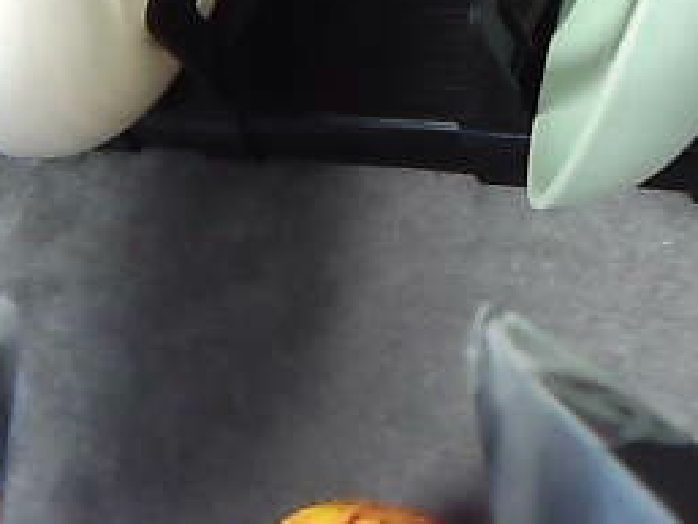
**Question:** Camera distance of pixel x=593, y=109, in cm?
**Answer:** 21.2

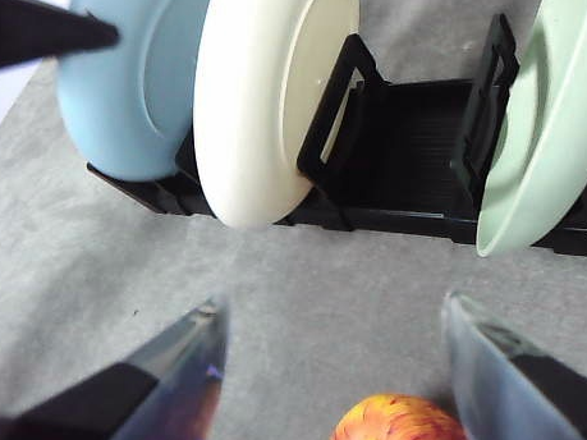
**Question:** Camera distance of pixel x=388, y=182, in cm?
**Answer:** 39.3

